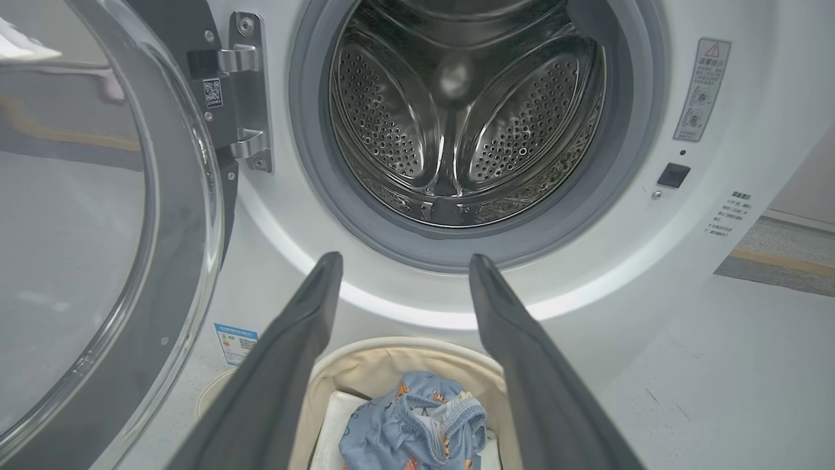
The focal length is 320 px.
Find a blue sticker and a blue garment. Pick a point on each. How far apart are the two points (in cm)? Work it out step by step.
Blue sticker: at (236, 338), depth ~ 49.5 cm
Blue garment: at (421, 423), depth ~ 32.0 cm
Gap in the image plane ~ 28.6 cm
Depth gap = 49.5 - 32.0 = 17.5 cm
Distance = sqrt(gap in the image plane**2 + depth gap**2) = sqrt(28.6**2 + 17.5**2) = 33.5 cm
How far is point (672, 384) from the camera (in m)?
0.70
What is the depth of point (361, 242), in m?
0.39
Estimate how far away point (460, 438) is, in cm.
31.1
